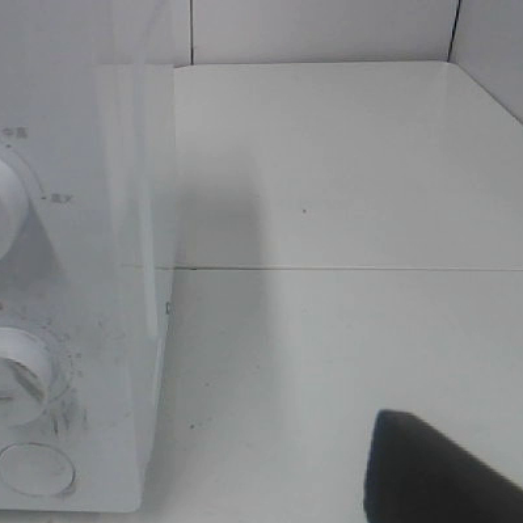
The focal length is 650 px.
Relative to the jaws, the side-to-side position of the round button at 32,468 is 6.2 cm to the left.
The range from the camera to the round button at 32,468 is 29.7 cm.
